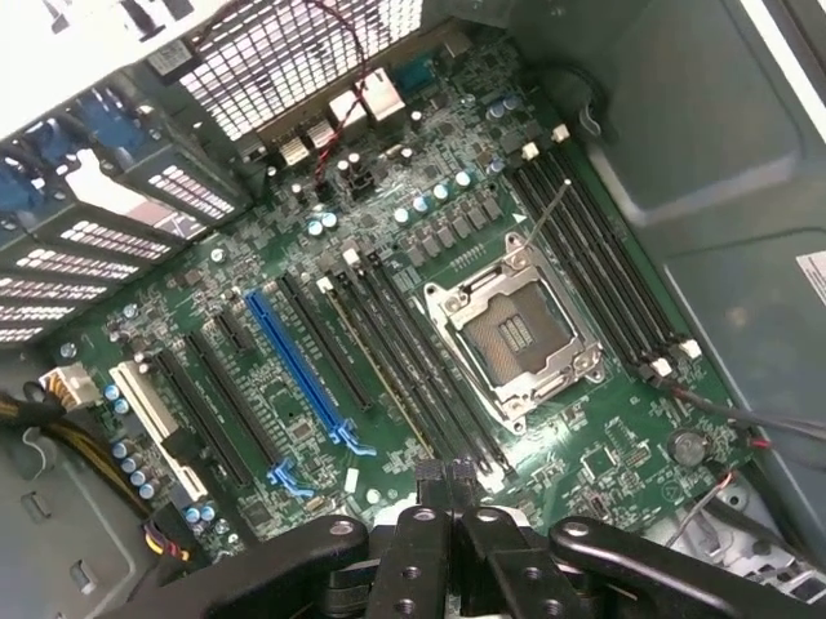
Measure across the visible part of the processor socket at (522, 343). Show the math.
True size ≈ 8.3 cm
Opposite edges: (477, 272), (555, 394)
Apparent size = √((555 - 477)² + (394 - 272)²) = 145 px
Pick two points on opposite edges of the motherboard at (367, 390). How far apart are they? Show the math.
True size ≈ 30.5 cm
Opposite edges: (177, 508), (628, 231)
Apparent size = √((628 - 177)² + (508 - 231)²) = 529 px
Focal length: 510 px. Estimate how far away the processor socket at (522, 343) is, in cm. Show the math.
Depth = focal length × true size / apparent size = 510 × 8.3 / 145 = 29.2 cm
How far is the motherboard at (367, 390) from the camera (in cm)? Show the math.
Depth = focal length × true size / apparent size = 510 × 30.5 / 529 = 29.4 cm
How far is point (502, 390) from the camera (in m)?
0.292
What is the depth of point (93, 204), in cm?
19.0
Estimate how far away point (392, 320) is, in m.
0.289
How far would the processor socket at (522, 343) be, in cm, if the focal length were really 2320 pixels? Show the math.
Depth = focal length × true size / apparent size = 2320 × 8.3 / 145 = 132.8 cm
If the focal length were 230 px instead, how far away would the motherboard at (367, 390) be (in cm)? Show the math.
Depth = focal length × true size / apparent size = 230 × 30.5 / 529 = 13.3 cm
